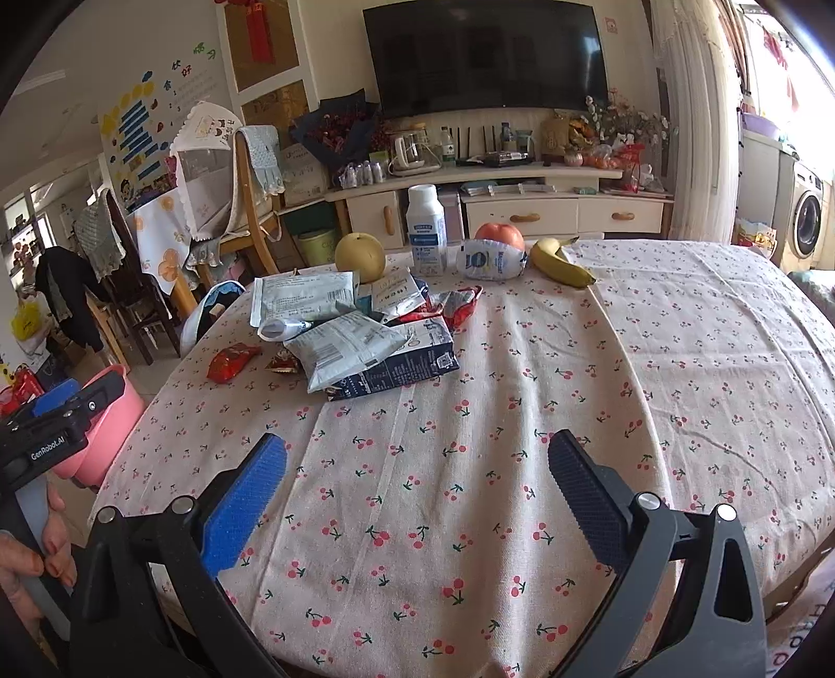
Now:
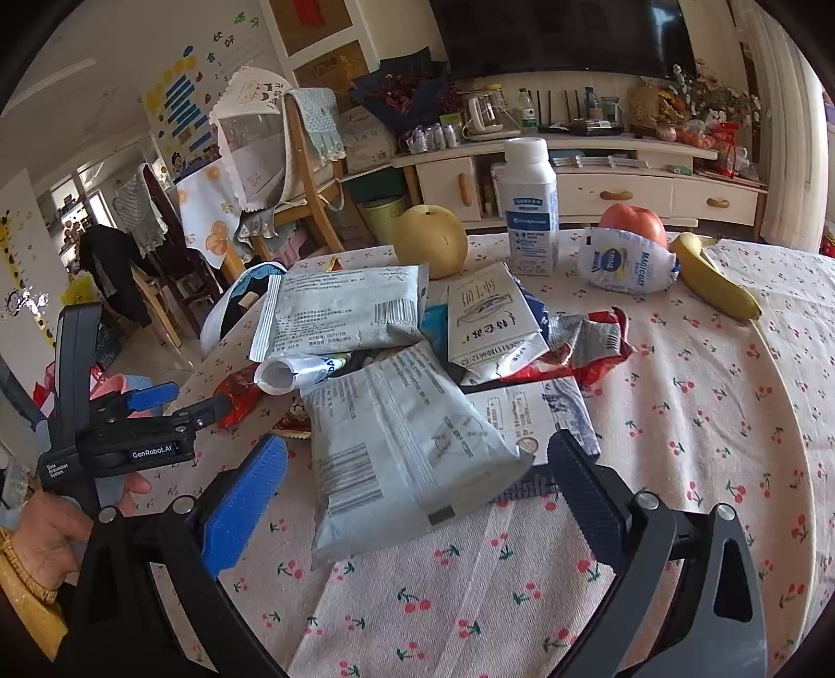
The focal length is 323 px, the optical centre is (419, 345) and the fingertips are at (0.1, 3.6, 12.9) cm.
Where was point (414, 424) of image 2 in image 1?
[356, 333]
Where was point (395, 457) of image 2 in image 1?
[347, 344]
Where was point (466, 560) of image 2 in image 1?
[390, 414]
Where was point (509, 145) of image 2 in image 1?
[411, 191]
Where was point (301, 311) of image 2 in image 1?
[280, 298]
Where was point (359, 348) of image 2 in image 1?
[318, 318]
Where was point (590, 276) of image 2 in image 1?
[465, 271]
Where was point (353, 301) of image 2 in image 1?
[313, 291]
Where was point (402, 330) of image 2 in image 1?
[345, 305]
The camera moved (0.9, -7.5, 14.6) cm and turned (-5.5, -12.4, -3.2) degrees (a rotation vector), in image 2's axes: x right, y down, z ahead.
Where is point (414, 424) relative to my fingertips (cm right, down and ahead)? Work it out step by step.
In image 1: (356, 333)
Lens distortion: small
Corrected for the turn = (356, 333) rotated by (5.5, 12.4, 3.2) degrees = (428, 301)
Shift in y = 301 − 424 = -123 px
Pixels from centre = 301 − 345 = -44 px
Depth = (focal length × move down − pixels from centre × move ahead) ÷ shift = (323 × (-7.5) − (-44) × 14.6) ÷ (-123) = (-2422.5 − (-642.4)) ÷ (-123) = -1780.1 ÷ (-123) = 14.5 cm
Right of the camera = (x − centre x) × depth ÷ focal length = (414 − 419) × 14.5 ÷ 323 = -0.2 cm
Down from the camera = (y − centre y) × depth ÷ focal length = (424 − 345) × 14.5 ÷ 323 = 3.5 cm
Offset = (right, down, depth) − fingertips = (-0.2, 3.5, 14.5) − (0.1, 3.6, 12.9) = (-0.3, -0.1, 1.6) cm
If I closed now, would that point be between the fingertips? no
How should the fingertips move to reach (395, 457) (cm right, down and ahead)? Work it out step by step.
In image 1: (347, 344)
Lens distortion: small
Corrected for the turn = (347, 344) rotated by (5.5, 12.4, 3.2) degrees = (419, 311)
Shift in y = 311 − 457 = -146 px
Pixels from centre = 311 − 345 = -34 px
Depth = (focal length × move down − pixels from centre × move ahead) ÷ shift = (323 × (-7.5) − (-34) × 14.6) ÷ (-146) = (-2422.5 − (-496.4)) ÷ (-146) = -1926.1 ÷ (-146) = 13.2 cm
Right of the camera ≈ -1.0 cm
Down from the camera ≈ 4.8 cm
Offset = (right, down, depth) − fingertips = (-1.0, 4.8, 13.2) − (0.1, 3.6, 12.9) = (-1.1, 1.2, 0.3) cm
If I closed now, would that point be between the fingertips? maybe
